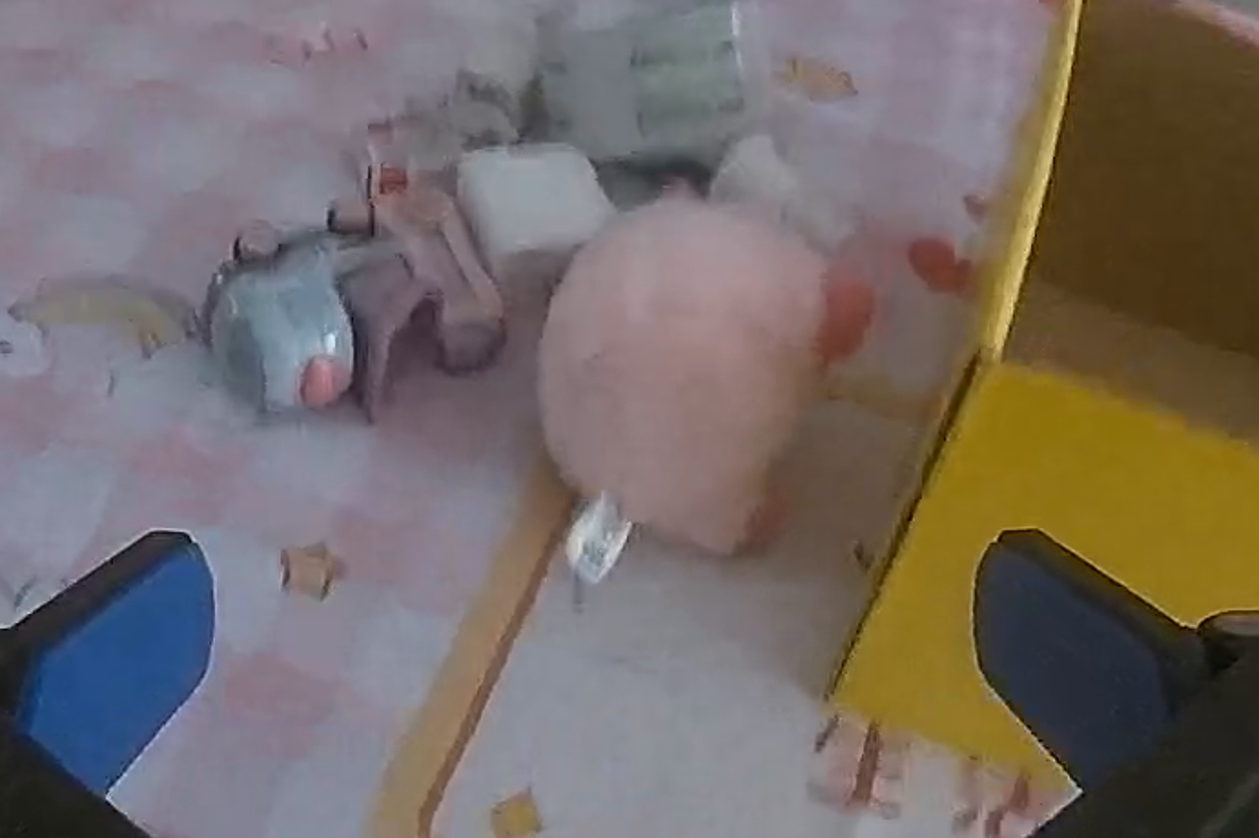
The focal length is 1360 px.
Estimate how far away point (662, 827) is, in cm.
28.6
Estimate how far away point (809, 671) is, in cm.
32.7
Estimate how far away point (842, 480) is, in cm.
38.4
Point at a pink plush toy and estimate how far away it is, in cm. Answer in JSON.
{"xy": [696, 323], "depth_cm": 32.4}
